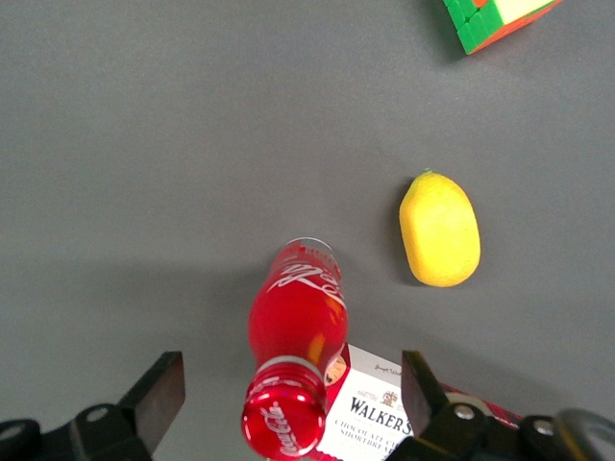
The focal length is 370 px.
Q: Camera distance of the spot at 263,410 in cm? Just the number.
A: 11
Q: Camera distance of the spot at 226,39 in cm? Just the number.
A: 27
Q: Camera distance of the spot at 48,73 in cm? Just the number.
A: 27
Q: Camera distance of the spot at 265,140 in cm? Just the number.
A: 28
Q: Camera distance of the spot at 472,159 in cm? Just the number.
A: 28
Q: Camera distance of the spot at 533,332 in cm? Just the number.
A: 31
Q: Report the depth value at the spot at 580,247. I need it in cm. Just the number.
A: 29
